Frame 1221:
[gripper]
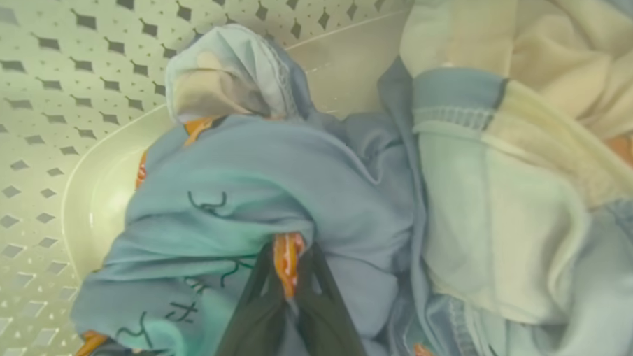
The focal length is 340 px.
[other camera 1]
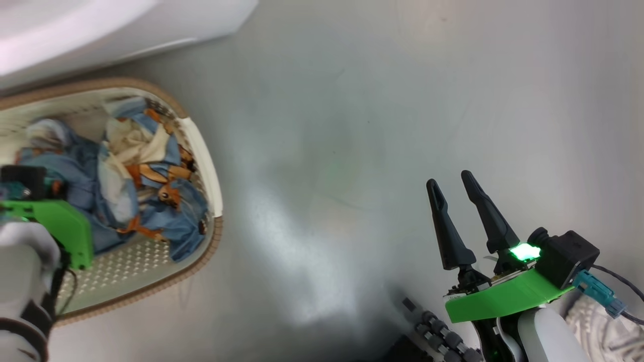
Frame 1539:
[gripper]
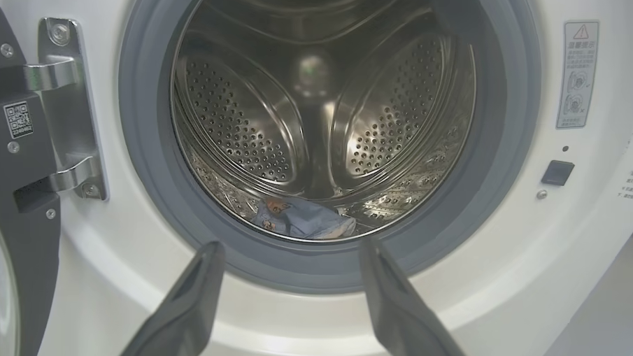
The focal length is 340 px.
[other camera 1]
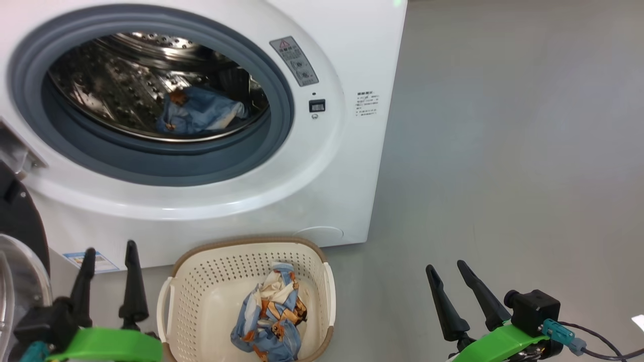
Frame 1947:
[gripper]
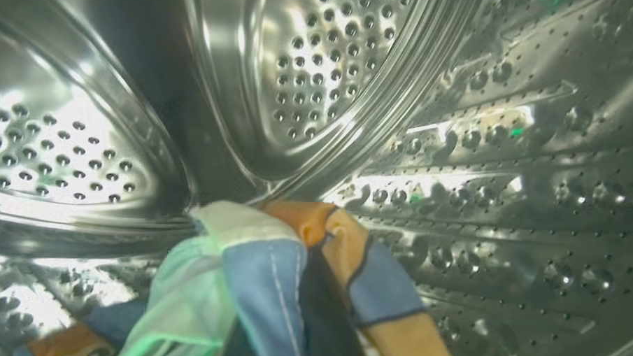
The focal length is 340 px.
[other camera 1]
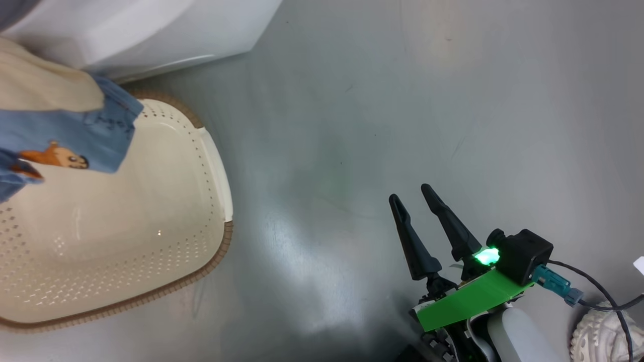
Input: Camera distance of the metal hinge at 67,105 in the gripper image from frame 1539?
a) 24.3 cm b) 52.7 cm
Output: a
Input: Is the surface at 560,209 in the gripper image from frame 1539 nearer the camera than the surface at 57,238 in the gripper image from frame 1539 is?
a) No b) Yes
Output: a
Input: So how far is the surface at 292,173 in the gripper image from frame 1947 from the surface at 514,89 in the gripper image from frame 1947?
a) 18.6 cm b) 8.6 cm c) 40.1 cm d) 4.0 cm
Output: a
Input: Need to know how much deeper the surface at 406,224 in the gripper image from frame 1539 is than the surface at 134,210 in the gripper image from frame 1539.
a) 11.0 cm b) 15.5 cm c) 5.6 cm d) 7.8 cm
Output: d
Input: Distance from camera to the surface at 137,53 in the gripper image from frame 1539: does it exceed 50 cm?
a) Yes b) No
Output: b
